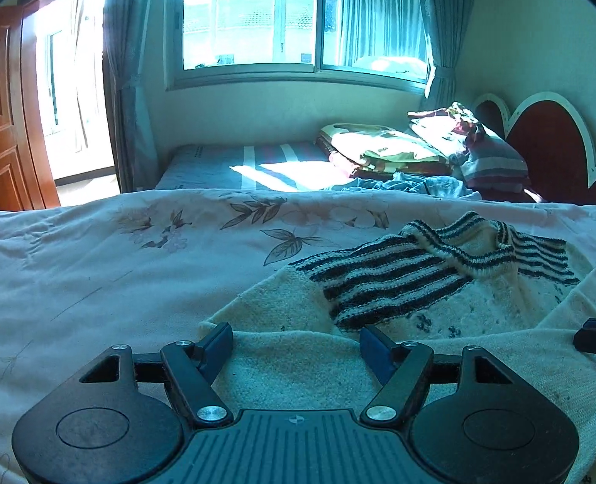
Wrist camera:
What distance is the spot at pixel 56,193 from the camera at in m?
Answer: 1.68 m
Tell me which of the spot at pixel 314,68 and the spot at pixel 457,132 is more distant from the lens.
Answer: The spot at pixel 314,68
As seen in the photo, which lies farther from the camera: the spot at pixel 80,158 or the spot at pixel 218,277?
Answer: The spot at pixel 80,158
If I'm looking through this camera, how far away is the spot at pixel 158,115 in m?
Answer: 1.45 m
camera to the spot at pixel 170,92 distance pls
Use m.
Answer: 1.40 m
